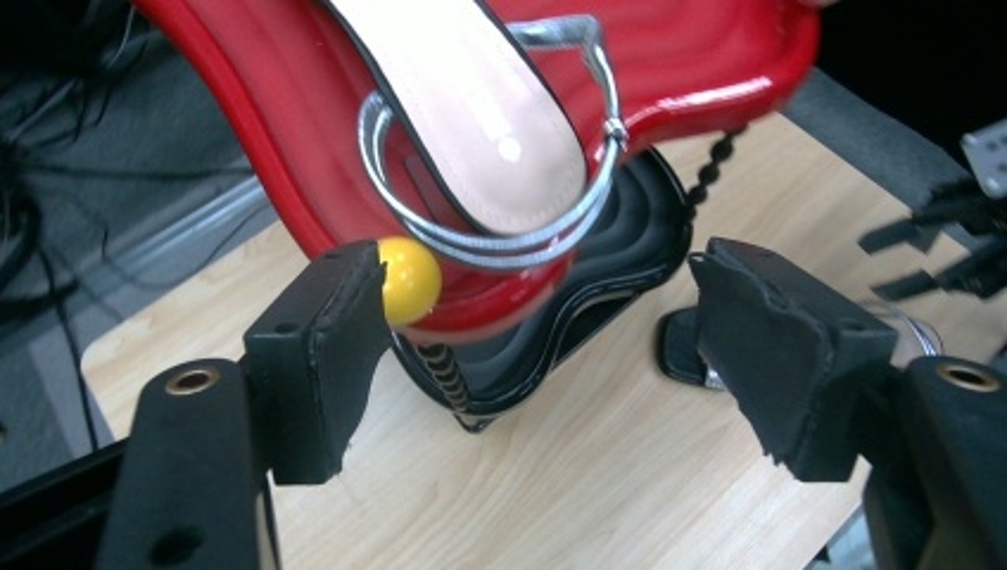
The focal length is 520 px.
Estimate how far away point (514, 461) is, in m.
0.479
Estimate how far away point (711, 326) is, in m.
0.104
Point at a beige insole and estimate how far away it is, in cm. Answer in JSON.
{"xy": [488, 119], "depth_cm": 17.3}
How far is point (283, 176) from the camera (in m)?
0.198
